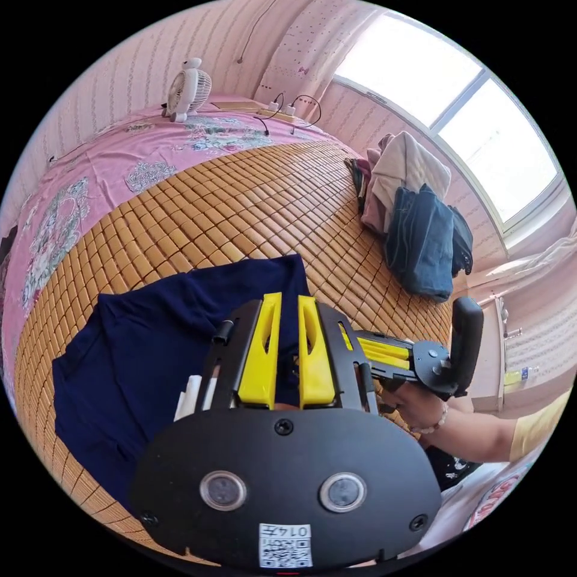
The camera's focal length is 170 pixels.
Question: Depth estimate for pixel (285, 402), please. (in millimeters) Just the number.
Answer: 187

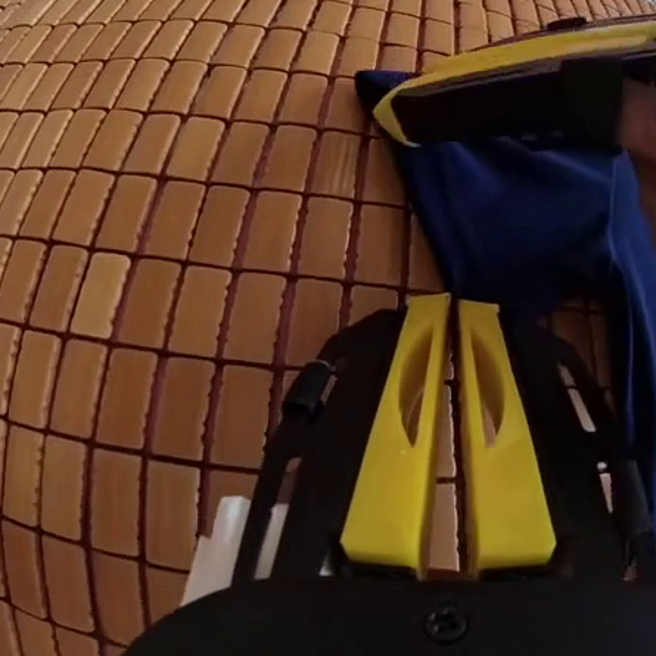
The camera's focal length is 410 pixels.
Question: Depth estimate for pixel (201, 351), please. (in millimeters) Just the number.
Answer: 164

